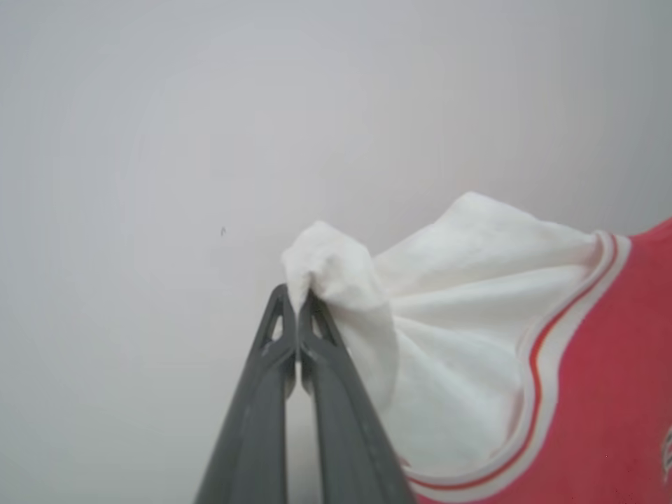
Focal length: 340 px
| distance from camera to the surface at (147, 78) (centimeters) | 28.3 |
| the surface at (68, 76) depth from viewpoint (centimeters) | 26.3 |
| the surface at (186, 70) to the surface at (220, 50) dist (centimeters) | 3.6 |
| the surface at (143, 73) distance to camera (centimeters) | 28.1 |
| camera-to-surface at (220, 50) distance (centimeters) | 29.8 |
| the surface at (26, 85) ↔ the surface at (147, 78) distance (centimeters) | 10.0 |
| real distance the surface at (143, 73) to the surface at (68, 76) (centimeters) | 6.3 |
